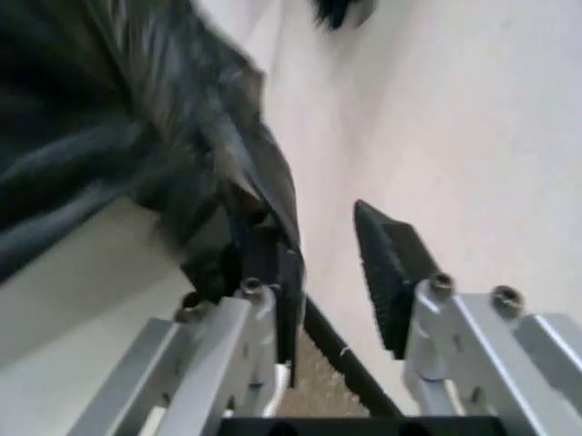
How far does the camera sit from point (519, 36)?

The camera is 9.8 in from point (519, 36).

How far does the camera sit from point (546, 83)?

The camera is 9.6 in from point (546, 83).

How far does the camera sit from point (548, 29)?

The camera is 9.3 in from point (548, 29).

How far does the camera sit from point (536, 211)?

The camera is 10.7 in from point (536, 211).

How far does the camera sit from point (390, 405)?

The camera is 18.2 in from point (390, 405).

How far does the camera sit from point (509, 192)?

The camera is 11.1 in from point (509, 192).

